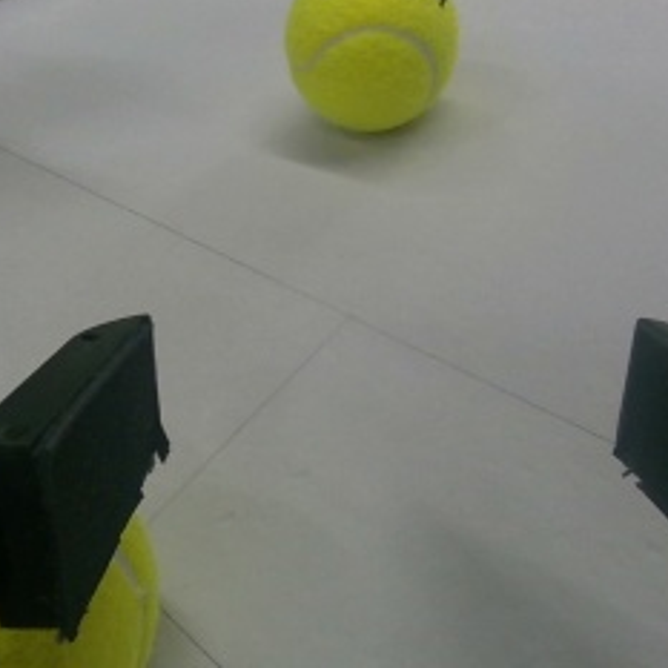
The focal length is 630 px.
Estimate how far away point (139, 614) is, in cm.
9.3
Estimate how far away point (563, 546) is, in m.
0.135
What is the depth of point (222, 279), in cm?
20.9
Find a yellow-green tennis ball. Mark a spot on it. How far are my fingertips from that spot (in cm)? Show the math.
Where the fingertips would meet: pixel (380, 359), depth ≈ 11.2 cm
Yellow-green tennis ball: pixel (371, 30), depth ≈ 21.4 cm
Forward = object depth - fingertip depth = 21.4 - 11.2 = 10.2 cm
Right of the fingertips ≈ 0.5 cm
Down from the fingertips ≈ -10.7 cm
Straight-line distance = √(forward² + right² + down²) = √(10.2² + 0.5² + (-10.7)²) = 14.8 cm
